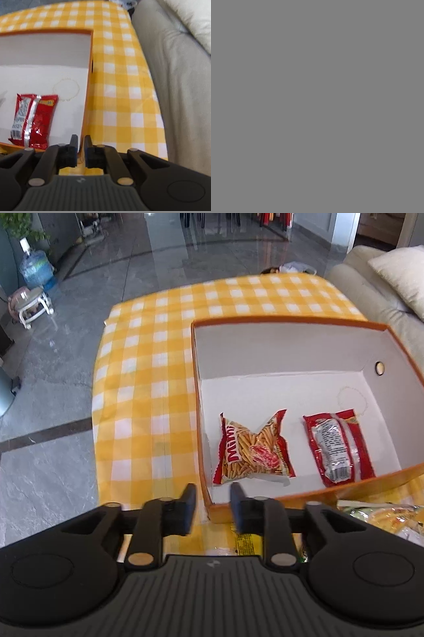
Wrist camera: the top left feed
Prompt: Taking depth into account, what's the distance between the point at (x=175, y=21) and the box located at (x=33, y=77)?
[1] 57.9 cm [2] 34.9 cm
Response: [1]

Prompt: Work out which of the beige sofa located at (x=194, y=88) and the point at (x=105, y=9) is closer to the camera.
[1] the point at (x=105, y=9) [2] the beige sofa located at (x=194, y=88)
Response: [2]

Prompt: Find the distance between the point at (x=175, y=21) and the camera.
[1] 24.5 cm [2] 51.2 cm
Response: [2]

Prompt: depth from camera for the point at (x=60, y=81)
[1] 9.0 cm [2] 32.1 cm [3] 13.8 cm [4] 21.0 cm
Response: [2]

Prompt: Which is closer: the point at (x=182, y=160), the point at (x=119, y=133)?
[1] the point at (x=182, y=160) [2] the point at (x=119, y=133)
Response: [2]

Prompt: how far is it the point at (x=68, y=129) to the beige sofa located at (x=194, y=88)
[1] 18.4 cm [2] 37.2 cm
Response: [2]

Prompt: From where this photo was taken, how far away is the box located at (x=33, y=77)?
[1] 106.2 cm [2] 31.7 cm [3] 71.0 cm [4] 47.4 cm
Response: [2]

